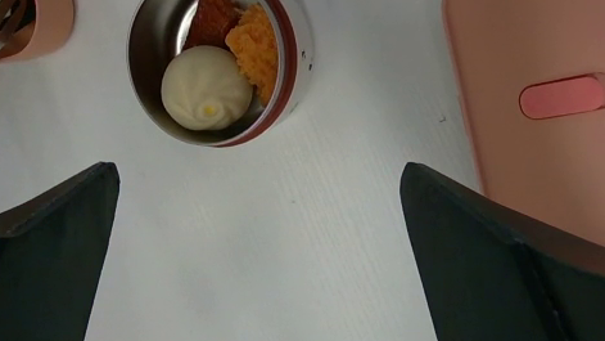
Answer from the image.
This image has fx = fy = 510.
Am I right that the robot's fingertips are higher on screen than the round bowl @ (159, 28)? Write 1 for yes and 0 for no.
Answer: 0
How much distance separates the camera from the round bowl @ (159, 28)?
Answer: around 13.3 inches
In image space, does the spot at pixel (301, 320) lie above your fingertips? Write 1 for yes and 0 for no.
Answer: 0
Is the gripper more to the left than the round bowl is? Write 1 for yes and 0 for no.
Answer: 0
